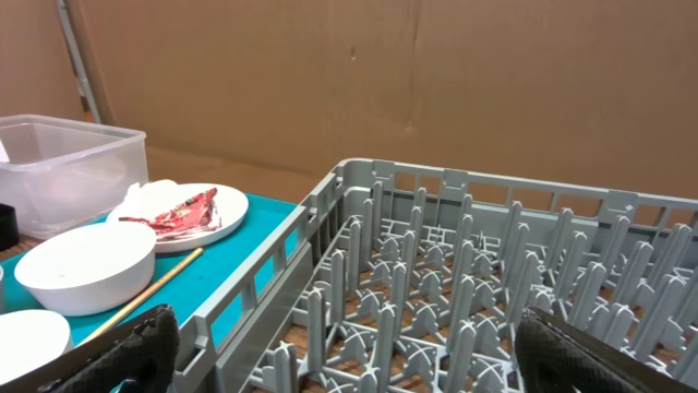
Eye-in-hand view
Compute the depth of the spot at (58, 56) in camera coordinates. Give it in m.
0.90 metres
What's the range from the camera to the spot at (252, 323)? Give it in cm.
27 centimetres
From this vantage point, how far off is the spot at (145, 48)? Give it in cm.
77 centimetres
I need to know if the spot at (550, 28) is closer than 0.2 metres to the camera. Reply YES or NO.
NO
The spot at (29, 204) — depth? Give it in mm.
447 millimetres
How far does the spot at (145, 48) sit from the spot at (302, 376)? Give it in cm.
79 centimetres
